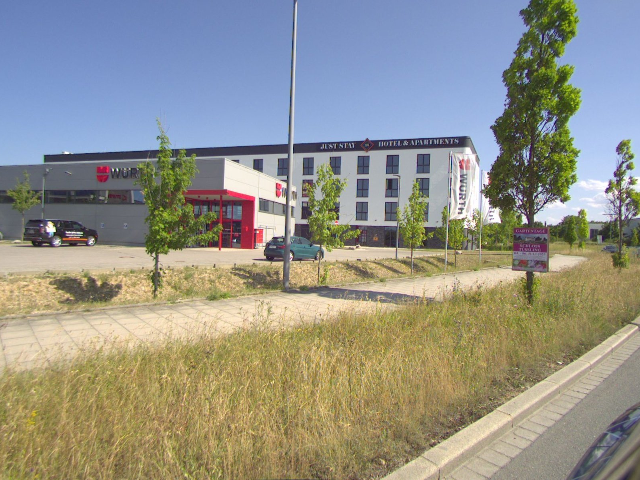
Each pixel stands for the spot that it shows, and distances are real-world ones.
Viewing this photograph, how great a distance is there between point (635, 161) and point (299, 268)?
50.0 feet

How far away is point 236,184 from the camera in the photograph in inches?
1230

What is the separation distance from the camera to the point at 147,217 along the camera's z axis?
37.3 ft

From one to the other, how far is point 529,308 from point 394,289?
3570mm

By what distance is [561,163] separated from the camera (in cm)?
776

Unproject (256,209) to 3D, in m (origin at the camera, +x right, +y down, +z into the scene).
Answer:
(-5.67, -2.66, 35.09)

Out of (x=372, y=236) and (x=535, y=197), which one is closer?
(x=535, y=197)

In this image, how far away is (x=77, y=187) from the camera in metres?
33.2

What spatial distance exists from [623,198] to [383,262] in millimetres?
12667

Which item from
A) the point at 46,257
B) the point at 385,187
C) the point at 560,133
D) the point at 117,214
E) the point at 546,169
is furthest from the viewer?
the point at 385,187

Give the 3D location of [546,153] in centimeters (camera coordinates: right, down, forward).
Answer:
(435, -160, 790)

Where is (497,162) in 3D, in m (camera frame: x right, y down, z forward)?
(3.80, -1.61, 8.75)

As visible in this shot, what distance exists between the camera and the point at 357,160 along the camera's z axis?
56709 millimetres

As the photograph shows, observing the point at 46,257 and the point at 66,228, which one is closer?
the point at 46,257

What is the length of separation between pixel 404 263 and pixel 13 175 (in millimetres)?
35805

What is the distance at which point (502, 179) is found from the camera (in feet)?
29.3

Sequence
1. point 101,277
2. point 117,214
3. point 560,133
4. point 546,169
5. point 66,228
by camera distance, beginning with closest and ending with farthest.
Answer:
1. point 560,133
2. point 546,169
3. point 101,277
4. point 66,228
5. point 117,214

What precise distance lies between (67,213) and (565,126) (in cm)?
3695

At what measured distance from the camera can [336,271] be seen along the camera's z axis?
21.8 meters

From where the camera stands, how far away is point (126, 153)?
67.7m

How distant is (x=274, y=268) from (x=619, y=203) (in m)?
15.2

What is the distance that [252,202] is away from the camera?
108 feet

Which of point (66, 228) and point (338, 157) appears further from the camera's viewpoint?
point (338, 157)
